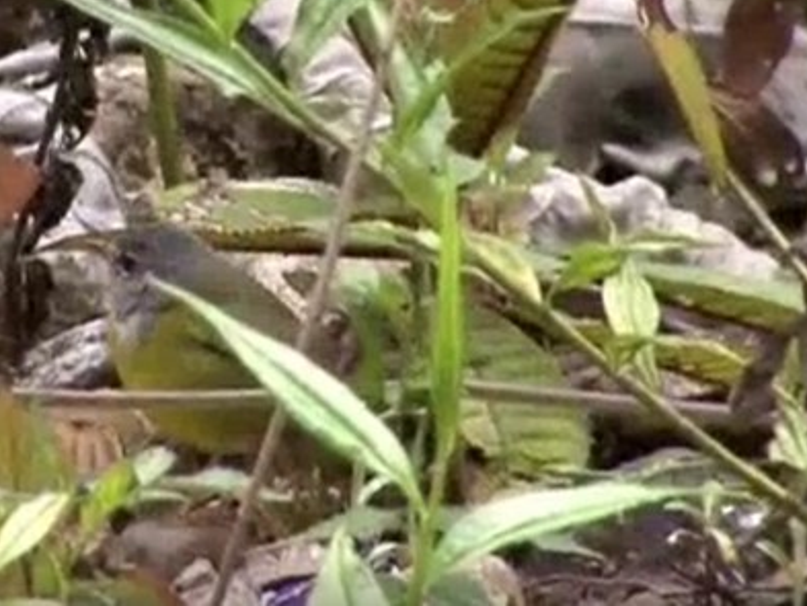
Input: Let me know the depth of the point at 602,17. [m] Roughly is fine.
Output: 1.85 meters
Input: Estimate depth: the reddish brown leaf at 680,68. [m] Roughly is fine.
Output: 1.13 meters
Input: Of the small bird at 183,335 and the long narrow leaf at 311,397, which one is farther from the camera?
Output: the small bird
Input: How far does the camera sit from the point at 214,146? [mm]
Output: 1804 millimeters
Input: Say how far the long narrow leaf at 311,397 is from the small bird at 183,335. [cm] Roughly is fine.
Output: 25 centimeters
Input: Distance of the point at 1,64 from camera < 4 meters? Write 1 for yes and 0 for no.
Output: 1
